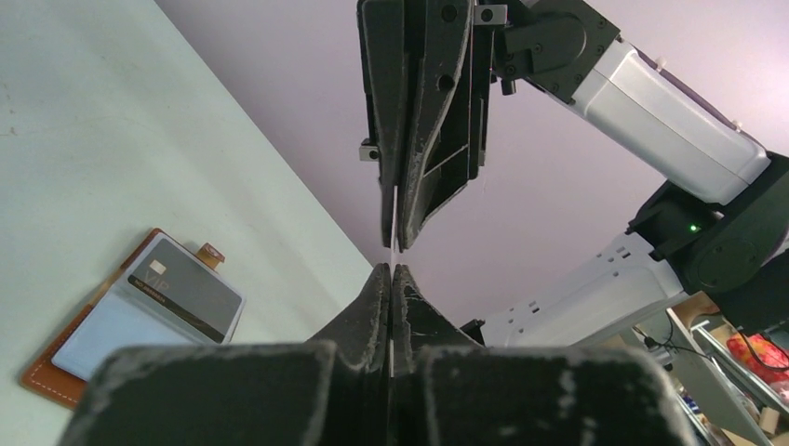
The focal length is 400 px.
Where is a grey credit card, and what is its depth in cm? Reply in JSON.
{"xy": [171, 278], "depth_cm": 31.3}
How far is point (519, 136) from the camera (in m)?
0.67
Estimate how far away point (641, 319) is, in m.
0.39
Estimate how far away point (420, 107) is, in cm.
19.0
